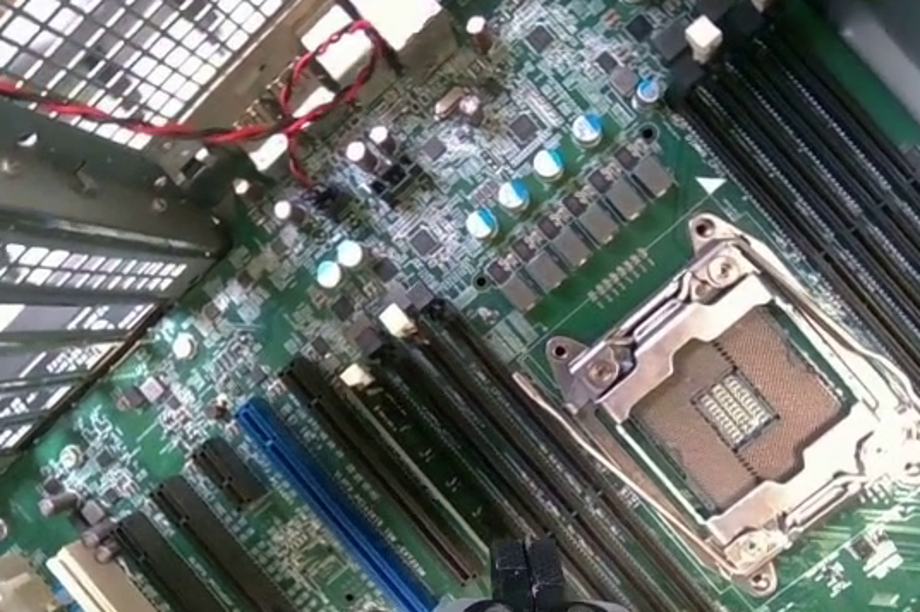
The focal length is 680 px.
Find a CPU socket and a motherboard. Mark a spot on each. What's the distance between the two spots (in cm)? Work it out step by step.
CPU socket: pixel (745, 400), depth ~ 20.0 cm
Motherboard: pixel (611, 191), depth ~ 19.6 cm
Offset across the image ~ 7.3 cm
Depth offset = 20.0 - 19.6 = 0.4 cm
Distance = sqrt(offset across the image**2 + depth offset**2) = sqrt(7.3**2 + 0.4**2) = 7.3 cm
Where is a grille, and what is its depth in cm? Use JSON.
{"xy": [131, 19], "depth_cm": 14.2}
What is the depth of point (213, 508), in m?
0.227
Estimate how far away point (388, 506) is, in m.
0.219
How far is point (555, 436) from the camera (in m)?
0.208
